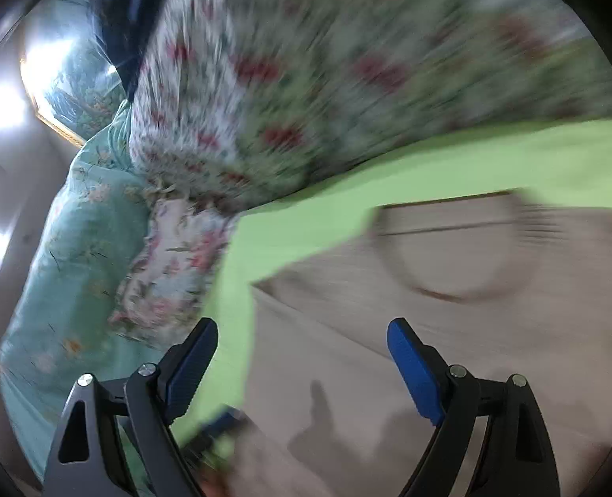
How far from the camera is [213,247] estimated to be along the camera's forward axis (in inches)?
21.04

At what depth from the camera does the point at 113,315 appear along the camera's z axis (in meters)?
0.501

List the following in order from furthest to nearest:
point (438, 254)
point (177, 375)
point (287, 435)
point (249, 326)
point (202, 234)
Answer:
point (202, 234), point (249, 326), point (287, 435), point (438, 254), point (177, 375)

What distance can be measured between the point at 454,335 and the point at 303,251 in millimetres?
215

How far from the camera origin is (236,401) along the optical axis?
1.074ft

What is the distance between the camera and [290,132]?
0.939ft

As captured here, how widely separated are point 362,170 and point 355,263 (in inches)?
5.02

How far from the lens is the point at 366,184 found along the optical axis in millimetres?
280

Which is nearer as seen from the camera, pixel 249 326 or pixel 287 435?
pixel 287 435

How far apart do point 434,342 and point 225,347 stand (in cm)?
37.8

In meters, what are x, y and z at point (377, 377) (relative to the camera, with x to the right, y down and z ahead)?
(0.061, 0.108, 0.179)

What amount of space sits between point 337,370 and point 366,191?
200 mm

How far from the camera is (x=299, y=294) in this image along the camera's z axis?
0.919 feet

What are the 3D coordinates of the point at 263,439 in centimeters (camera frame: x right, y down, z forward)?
(-5.7, 26.0, 25.2)

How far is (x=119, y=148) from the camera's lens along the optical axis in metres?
0.523

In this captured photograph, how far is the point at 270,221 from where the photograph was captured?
0.417m

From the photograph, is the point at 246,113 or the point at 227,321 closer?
the point at 246,113
